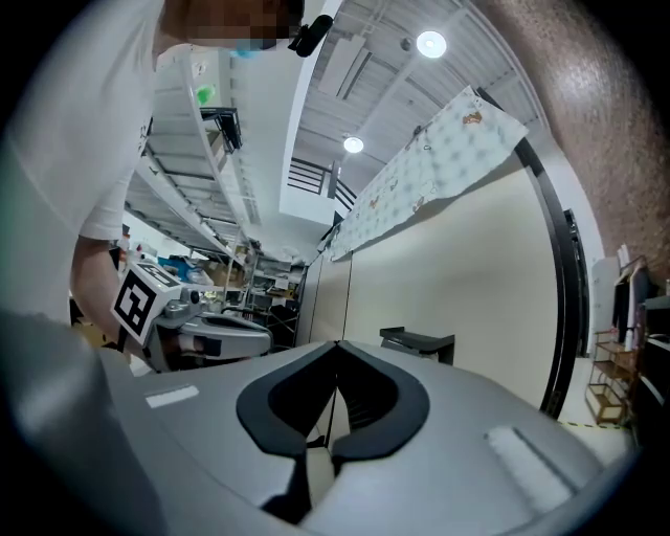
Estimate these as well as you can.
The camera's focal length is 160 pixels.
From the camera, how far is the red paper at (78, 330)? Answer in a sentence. I don't see a red paper.
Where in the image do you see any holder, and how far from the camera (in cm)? (419, 342), 29.9 cm
